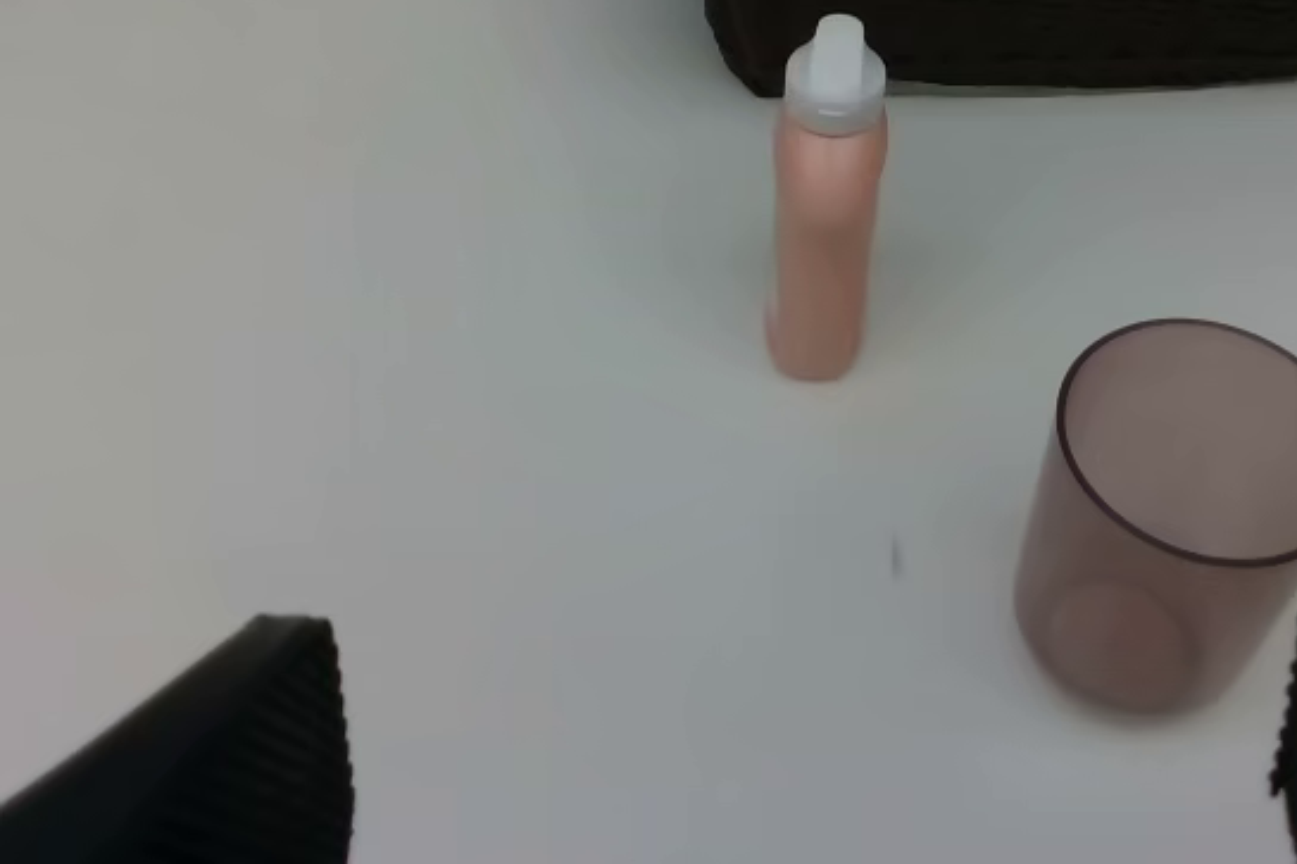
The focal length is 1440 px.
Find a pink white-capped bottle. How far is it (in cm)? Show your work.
Position in the image: (826, 203)
Edges: (774, 196), (876, 200)
Apparent size = √((876 − 774)² + (200 − 196)²) = 102 px
Real size ≈ 3.0 cm
Depth = focal length × real size / apparent size = 1440 × 3.0 / 102 = 42.4 cm
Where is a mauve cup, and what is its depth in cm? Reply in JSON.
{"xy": [1186, 517], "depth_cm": 40.1}
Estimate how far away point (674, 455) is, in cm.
45.1
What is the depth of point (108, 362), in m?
0.464
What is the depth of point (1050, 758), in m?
0.395
